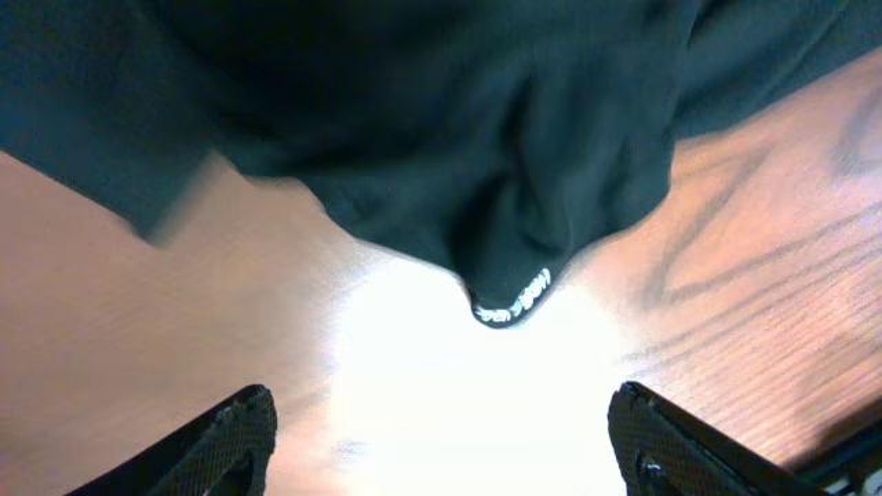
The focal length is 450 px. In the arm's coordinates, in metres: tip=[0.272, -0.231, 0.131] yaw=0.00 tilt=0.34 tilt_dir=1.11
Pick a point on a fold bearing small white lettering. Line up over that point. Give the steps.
Fold bearing small white lettering: pixel (513, 299)
Where the gripper would land: (399, 271)
Gap right in the image: about 0.062 m
Gap up in the image: about -0.017 m
Image right, in the arm's axes = (cos(yaw), sin(yaw)) = (cos(0.00), sin(0.00)) = (1.000, 0.000)
Image up, in the arm's axes = (-sin(yaw), cos(yaw)) = (0.000, 1.000)
Move = gap right * image right + gap up * image up = 0.062 * (1.000, 0.000) + (-0.017) * (0.000, 1.000) = (0.062, -0.017) m
New position = tip + move = (0.272, -0.231) + (0.062, -0.017) = (0.334, -0.248) m
Distance to move = sqrt(0.062^2 + (-0.017)^2) = 0.064 m
Lined up before the move (within 0.02 m)? 0.064 >= 0.02, so no
